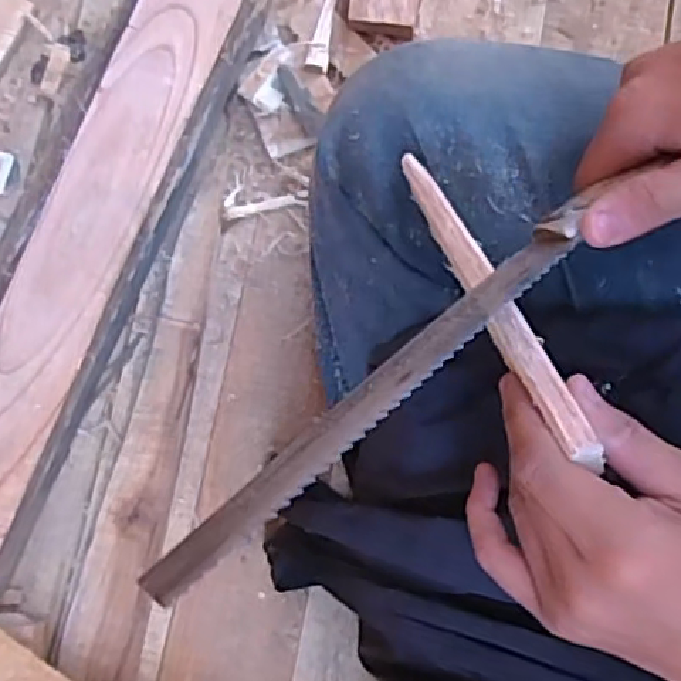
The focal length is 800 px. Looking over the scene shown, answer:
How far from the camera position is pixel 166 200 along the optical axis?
1.738 feet

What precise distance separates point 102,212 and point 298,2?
0.722 feet

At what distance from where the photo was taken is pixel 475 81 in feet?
1.200

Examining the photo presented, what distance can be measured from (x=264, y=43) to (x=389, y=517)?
1.222 ft

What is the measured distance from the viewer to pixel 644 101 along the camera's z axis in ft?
0.950

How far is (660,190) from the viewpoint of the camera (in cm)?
27.9

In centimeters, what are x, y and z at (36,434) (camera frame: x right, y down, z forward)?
(-18.8, 5.8, 52.2)

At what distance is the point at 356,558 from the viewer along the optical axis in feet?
1.289

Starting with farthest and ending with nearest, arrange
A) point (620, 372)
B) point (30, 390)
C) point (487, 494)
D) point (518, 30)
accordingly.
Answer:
1. point (518, 30)
2. point (30, 390)
3. point (620, 372)
4. point (487, 494)

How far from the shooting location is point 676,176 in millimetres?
276

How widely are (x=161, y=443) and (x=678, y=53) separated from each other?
0.394m

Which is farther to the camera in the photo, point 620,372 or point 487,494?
point 620,372

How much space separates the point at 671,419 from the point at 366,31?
1.220 ft

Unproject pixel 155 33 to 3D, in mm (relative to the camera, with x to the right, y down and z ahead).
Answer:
(-120, -202, 535)

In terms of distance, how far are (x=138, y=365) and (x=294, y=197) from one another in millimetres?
160

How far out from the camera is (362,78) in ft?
1.247

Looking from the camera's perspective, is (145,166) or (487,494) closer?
(487,494)

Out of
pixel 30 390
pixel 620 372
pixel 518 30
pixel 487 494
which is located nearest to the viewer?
pixel 487 494

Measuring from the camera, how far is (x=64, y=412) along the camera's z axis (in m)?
0.519

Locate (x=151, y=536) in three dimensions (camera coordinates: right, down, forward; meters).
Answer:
(-0.121, 0.127, 0.538)

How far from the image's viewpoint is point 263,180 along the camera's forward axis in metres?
0.579

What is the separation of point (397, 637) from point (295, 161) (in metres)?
0.334
